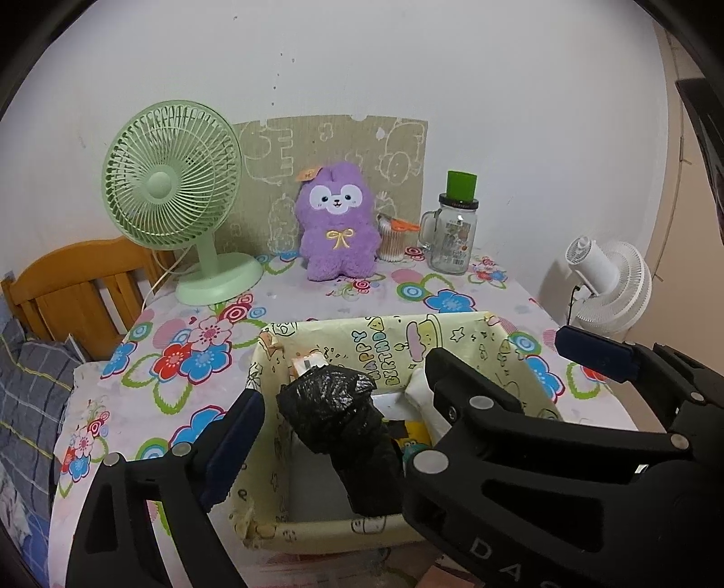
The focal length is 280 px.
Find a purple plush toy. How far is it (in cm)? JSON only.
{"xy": [335, 205], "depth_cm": 43.7}
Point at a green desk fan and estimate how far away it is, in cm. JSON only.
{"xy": [172, 168], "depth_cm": 24.2}
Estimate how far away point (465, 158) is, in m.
0.503
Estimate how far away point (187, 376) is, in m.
0.282
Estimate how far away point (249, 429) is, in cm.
9.3
